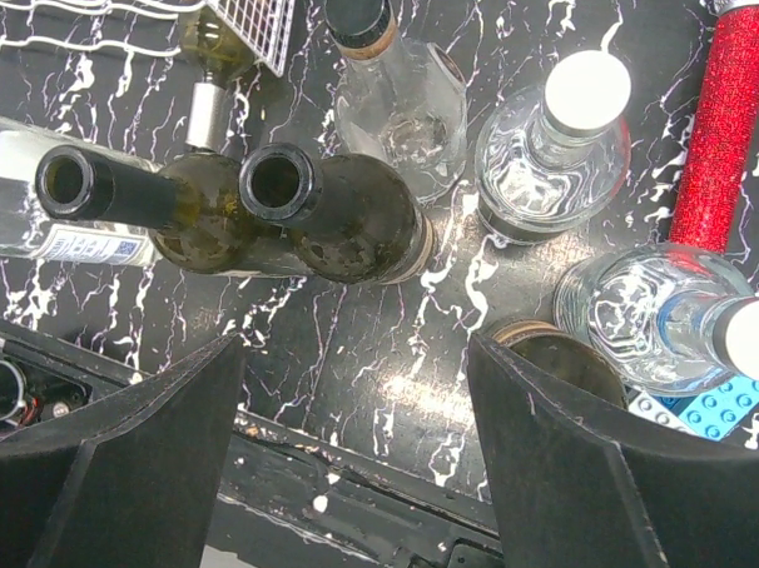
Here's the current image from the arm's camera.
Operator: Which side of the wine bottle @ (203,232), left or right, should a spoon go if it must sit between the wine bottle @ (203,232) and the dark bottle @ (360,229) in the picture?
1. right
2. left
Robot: 1
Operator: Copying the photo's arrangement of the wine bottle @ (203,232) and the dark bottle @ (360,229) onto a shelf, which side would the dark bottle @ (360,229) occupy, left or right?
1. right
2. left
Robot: 1
